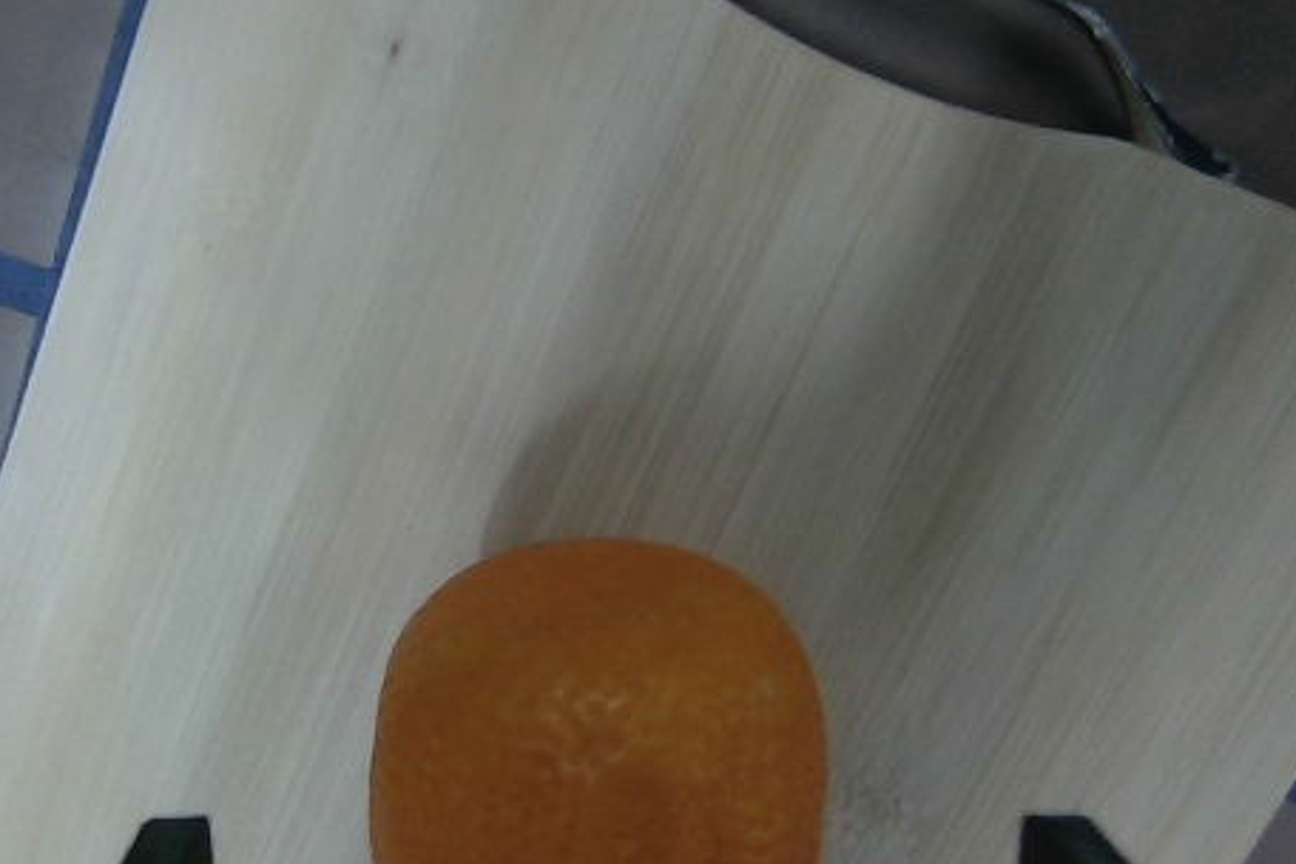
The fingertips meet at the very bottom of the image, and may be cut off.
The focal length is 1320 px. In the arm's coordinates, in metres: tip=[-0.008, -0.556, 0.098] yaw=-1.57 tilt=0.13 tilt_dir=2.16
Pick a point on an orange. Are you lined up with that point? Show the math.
Orange: at (603, 785)
Going straight down, the gripper lands at: (609, 782)
Offset right in the image ≈ -0.001 m
Offset up in the image ≈ -0.001 m
Image right, in the arm's axes = (cos(yaw), sin(yaw)) = (cos(-1.57), sin(-1.57)) = (0.001, -1.000)
Image up, in the arm's axes = (-sin(yaw), cos(yaw)) = (1.000, 0.001)
Move = offset right × image right + offset up × image up = -0.001 × (0.001, -1.000) + (-0.001) × (1.000, 0.001) = (-0.001, 0.001) m
New position = tip + move = (-0.008, -0.556) + (-0.001, 0.001) = (-0.009, -0.555) m
Distance to move = √((-0.001)² + 0.001²) = 0.001 m
Lined up (within 0.02 m)? 0.001 < 0.02, so yes
